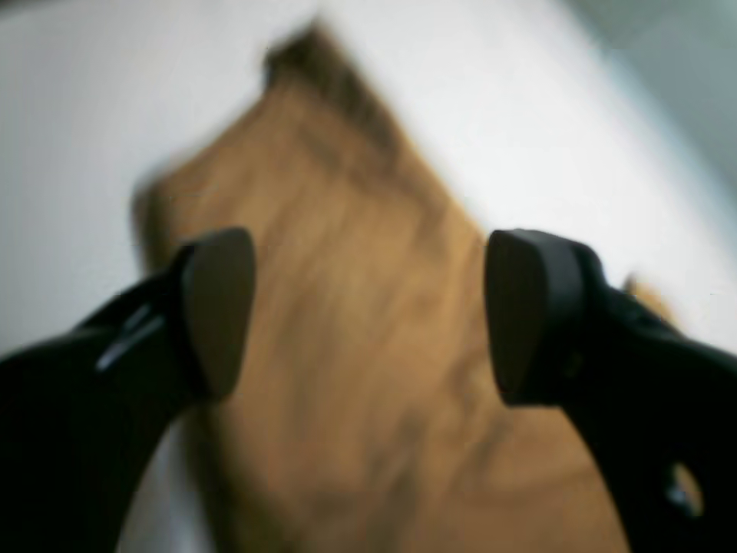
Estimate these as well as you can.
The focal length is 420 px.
range to the spot at pixel (412,246)	30.2 cm
range to the spot at pixel (611,191)	46.7 cm
range to the spot at pixel (388,156)	32.9 cm
range to the spot at pixel (187,237)	23.2 cm
range to the spot at pixel (282,200)	26.9 cm
range to the spot at pixel (166,160)	24.6 cm
